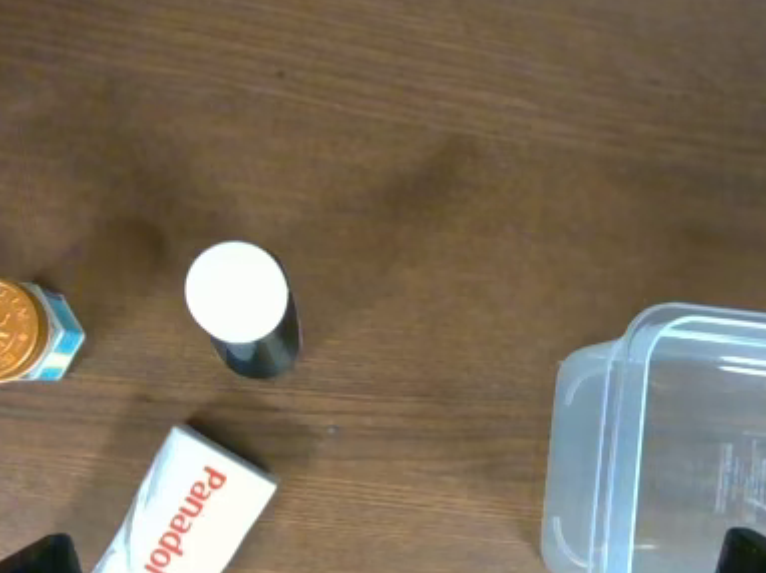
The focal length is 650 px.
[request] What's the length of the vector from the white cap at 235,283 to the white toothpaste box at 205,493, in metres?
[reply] Close to 0.11 metres.
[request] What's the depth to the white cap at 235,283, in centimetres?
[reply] I'd estimate 20 centimetres.
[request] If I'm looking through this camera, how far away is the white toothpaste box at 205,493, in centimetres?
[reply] It's roughly 27 centimetres from the lens.
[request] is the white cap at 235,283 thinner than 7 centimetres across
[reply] Yes
